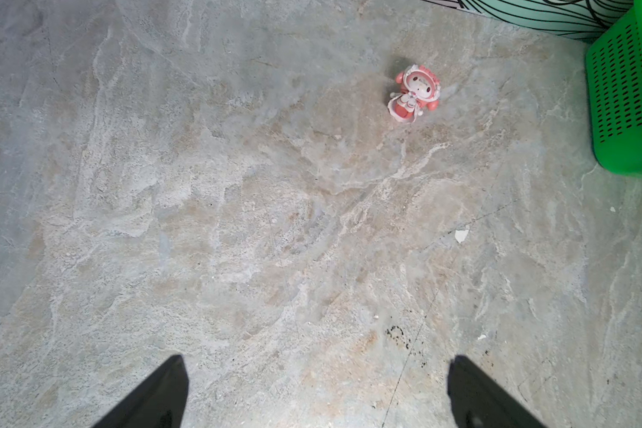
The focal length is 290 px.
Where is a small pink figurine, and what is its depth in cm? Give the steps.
Position in the image: (417, 79)
Edges: (401, 90), (438, 100)
Span in the image = √((438 - 401)² + (100 - 90)²) = 38 px
Actual span ≈ 4.6 cm
Distance from the camera = focal length × actual span / span in the image = 290 × 4.6 / 38 = 35.1 cm
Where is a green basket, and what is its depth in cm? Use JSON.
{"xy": [631, 130], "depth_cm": 36.7}
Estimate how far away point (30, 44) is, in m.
0.31
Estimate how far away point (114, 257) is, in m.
0.29
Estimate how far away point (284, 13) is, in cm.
36.9
